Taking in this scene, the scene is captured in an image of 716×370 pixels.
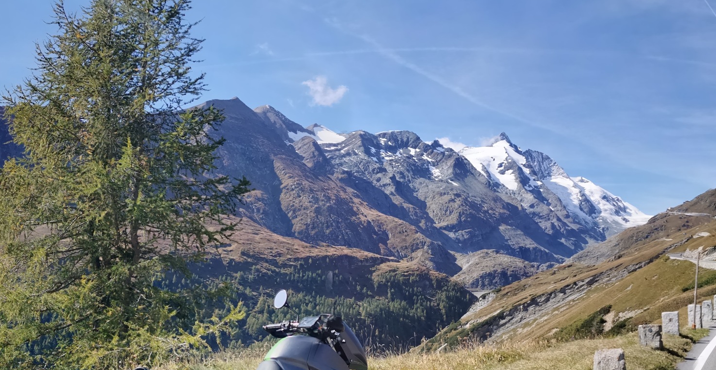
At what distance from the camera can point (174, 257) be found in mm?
12507

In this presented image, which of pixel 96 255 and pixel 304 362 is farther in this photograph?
pixel 96 255

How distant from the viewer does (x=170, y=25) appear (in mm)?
14341

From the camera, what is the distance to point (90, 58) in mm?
13255

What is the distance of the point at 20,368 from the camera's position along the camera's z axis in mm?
11317

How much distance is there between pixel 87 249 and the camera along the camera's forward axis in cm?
1205

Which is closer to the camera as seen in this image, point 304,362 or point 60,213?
point 304,362

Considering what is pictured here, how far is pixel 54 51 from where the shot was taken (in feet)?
44.2

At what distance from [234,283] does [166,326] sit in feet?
9.34

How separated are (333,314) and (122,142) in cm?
914

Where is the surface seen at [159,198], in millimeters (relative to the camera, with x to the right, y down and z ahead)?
(-4148, 300, 12058)

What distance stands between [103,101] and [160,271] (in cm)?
413

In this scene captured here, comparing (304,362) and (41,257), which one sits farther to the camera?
(41,257)

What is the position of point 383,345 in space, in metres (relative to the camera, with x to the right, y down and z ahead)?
(0.59, 4.12, 15.09)

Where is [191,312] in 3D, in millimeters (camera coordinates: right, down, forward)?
(-3726, 2834, 12784)

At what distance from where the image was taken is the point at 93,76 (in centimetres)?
1280

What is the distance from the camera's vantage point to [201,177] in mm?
15003

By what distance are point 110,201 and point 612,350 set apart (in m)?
9.91

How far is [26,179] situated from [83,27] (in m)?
3.82

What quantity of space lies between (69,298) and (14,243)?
7.23 feet

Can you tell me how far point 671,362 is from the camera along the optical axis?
12.6m
